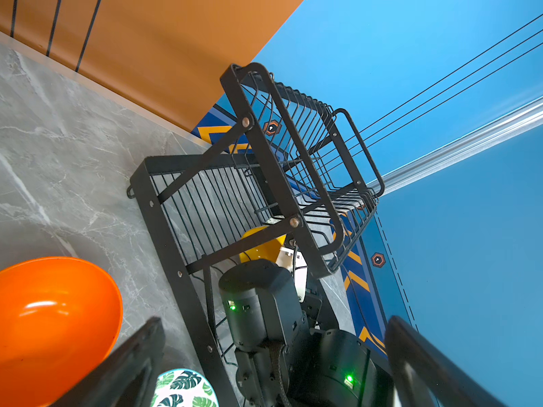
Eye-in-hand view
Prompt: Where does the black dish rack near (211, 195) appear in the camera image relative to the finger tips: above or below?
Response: Above.

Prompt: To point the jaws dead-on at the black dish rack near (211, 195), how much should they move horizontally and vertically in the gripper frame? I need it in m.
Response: Left: 0.133 m / down: 0.111 m.

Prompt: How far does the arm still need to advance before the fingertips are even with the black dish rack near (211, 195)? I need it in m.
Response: 0.350 m.

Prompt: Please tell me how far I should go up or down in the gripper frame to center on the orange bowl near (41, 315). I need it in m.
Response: Down: 0.109 m.

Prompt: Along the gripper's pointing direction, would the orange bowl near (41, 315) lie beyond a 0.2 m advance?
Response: No.

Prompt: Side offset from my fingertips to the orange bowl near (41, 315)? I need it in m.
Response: Left: 0.233 m.

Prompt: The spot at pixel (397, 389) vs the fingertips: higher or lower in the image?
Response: Lower.

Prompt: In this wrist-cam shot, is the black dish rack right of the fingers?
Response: No.

